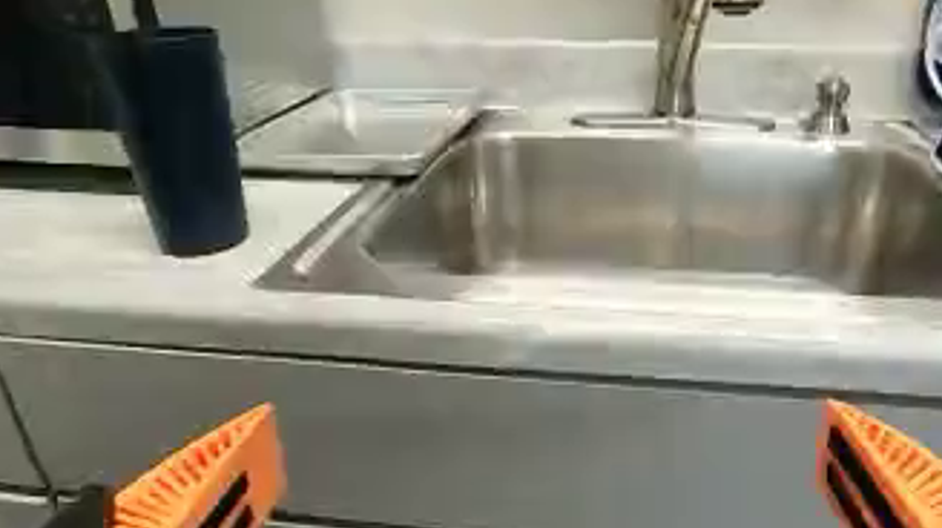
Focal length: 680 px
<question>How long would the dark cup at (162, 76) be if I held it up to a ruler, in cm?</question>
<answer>15.6</answer>
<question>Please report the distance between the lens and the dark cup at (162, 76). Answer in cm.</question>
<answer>44.7</answer>
